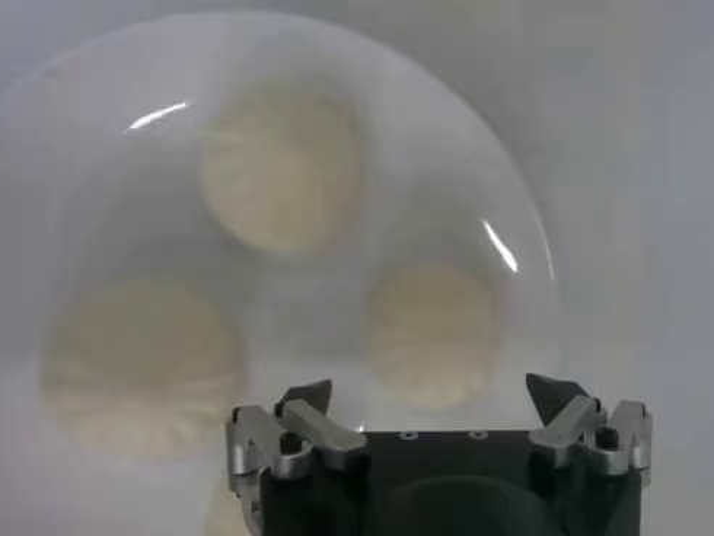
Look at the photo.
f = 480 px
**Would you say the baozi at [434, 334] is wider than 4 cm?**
Yes.

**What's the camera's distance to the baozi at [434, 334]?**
About 28.4 cm.

